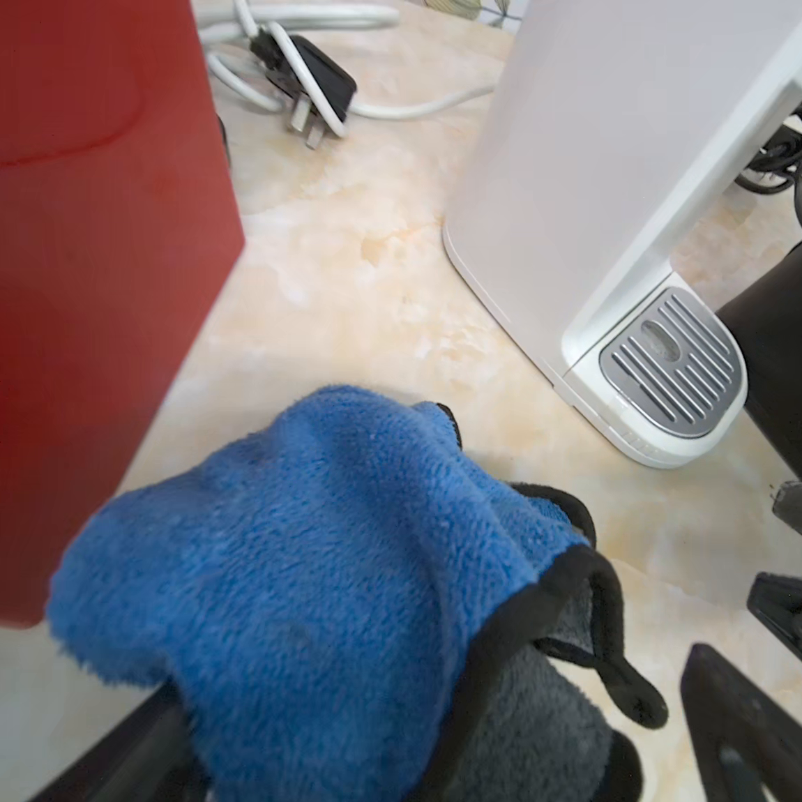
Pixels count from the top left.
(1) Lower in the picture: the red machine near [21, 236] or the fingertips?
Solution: The fingertips.
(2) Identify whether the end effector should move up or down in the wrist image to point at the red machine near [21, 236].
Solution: Up.
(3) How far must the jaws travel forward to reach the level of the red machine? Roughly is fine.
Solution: 5 cm.
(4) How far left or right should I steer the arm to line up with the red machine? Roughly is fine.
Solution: 10 cm to the left.
